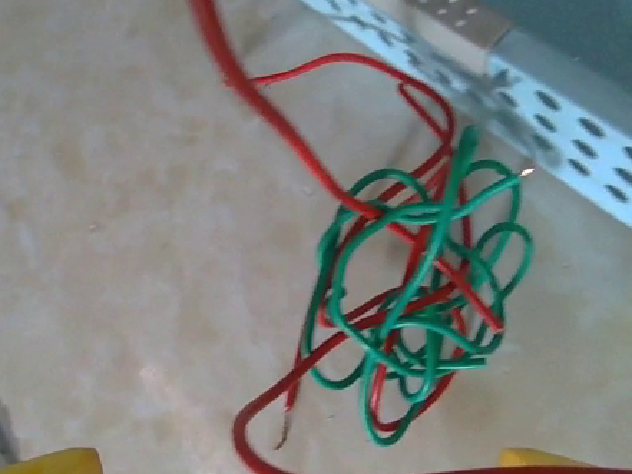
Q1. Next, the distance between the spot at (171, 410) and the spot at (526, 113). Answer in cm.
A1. 17.6 cm

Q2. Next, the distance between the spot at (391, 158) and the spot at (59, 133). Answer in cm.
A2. 17.3 cm

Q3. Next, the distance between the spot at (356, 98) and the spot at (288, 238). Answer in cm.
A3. 6.8 cm

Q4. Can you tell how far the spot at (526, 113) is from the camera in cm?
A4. 18.5 cm

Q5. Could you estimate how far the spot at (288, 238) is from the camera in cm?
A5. 23.9 cm

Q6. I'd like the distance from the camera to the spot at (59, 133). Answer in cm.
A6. 28.7 cm

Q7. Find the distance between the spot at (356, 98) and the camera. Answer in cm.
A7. 24.9 cm

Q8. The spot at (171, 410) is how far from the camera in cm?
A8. 23.1 cm

